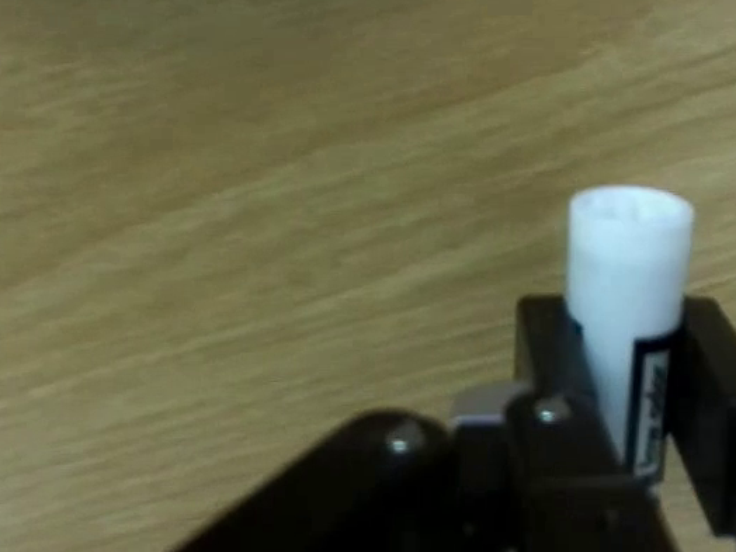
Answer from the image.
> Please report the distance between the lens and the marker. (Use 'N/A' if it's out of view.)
The photo places the marker at a depth of 14.5 centimetres.
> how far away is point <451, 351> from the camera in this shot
The estimated depth of point <451, 351> from the camera is 20.6 centimetres.
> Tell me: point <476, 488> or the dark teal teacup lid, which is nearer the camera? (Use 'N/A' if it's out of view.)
N/A
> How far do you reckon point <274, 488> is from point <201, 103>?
The estimated distance from point <201, 103> to point <274, 488> is 9.0 centimetres.
